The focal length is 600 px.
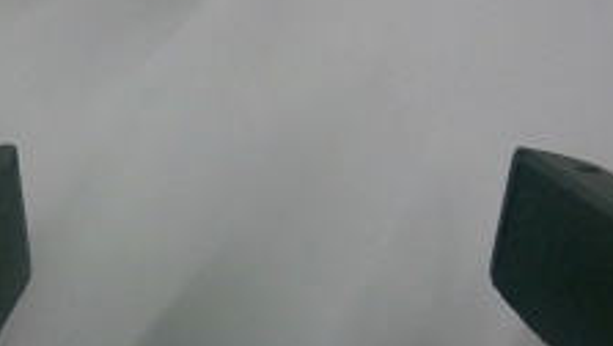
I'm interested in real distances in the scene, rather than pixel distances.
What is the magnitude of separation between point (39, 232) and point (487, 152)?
0.11m

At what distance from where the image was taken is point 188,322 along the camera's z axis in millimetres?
121

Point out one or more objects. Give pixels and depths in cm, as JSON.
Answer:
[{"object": "white cover", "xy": [259, 210], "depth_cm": 13.8}]

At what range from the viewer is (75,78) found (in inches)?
6.19

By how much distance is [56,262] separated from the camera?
12.6 centimetres

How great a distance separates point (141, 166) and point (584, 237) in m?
0.10

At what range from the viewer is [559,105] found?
0.528ft

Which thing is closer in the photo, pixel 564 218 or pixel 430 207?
pixel 564 218

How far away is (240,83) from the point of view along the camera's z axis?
15.9 cm

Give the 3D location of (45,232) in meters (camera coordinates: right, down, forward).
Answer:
(-0.060, 0.014, 0.131)

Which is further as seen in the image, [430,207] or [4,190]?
[430,207]

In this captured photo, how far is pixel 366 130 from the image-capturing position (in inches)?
6.02

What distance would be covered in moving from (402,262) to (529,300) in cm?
3.9

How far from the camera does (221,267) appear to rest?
12.9 cm

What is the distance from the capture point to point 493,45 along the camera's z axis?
17.2 centimetres

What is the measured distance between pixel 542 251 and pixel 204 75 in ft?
0.33

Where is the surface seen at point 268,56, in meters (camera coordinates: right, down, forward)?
(-0.011, -0.032, 0.165)

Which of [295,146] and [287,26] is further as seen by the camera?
[287,26]
